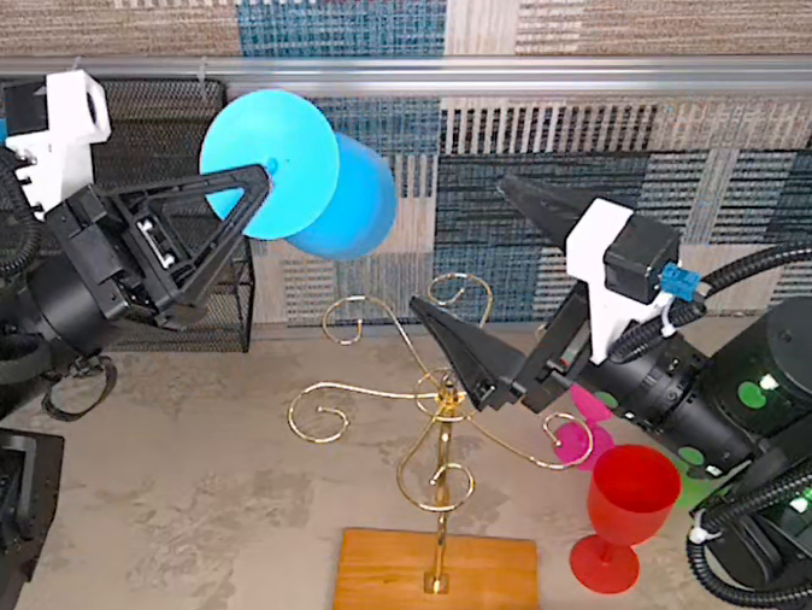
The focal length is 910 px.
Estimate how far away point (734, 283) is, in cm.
44.3
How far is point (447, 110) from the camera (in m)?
1.03
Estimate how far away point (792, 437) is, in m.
0.47
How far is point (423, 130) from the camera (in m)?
1.04
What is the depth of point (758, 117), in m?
1.04
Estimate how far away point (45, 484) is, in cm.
49.4
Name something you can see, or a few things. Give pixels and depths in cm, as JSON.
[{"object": "red wine glass", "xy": [630, 503], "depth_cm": 85.4}]
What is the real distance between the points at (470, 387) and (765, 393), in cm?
16.4
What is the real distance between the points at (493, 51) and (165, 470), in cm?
60.2
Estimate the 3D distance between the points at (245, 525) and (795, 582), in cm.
66.0
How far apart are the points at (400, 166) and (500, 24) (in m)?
0.20
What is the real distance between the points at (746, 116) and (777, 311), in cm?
68.6
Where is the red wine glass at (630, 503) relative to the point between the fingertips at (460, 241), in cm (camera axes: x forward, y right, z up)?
30.9, 18.9, -18.4
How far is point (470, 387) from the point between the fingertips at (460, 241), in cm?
8.7
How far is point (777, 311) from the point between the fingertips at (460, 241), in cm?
18.2
